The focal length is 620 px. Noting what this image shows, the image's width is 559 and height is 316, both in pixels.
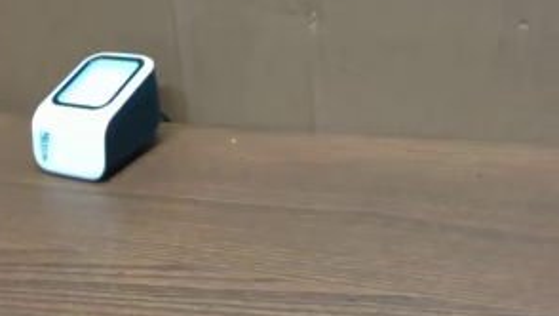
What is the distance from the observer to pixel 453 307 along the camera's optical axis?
390 mm

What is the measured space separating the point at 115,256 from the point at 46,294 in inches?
2.31

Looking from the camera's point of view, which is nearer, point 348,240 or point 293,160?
point 348,240

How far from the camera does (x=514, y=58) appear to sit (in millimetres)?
575

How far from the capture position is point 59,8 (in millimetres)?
696

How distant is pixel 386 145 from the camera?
61.4cm

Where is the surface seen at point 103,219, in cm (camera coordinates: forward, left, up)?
(50.9, 14.7, -5.2)

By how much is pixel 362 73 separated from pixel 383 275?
25.6 centimetres

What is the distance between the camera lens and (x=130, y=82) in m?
0.589

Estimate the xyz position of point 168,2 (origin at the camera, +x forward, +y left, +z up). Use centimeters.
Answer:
(64.7, 11.8, 16.4)

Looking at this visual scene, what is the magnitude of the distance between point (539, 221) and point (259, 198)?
0.220m

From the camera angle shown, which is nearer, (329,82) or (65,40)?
(329,82)

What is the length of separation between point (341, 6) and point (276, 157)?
0.516 ft

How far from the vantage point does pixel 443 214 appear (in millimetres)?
492

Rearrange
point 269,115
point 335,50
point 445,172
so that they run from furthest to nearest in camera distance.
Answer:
point 269,115 > point 335,50 > point 445,172

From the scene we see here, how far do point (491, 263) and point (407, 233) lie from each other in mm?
65

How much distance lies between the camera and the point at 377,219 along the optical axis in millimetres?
488

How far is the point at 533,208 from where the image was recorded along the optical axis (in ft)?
1.615

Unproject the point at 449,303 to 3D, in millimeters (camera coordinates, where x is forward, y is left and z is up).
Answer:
(394, -107, -92)

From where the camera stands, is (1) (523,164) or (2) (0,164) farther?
(2) (0,164)

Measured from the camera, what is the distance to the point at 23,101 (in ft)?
2.537

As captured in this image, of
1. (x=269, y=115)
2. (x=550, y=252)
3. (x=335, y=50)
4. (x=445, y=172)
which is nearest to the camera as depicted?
(x=550, y=252)

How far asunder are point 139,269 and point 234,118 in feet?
0.892
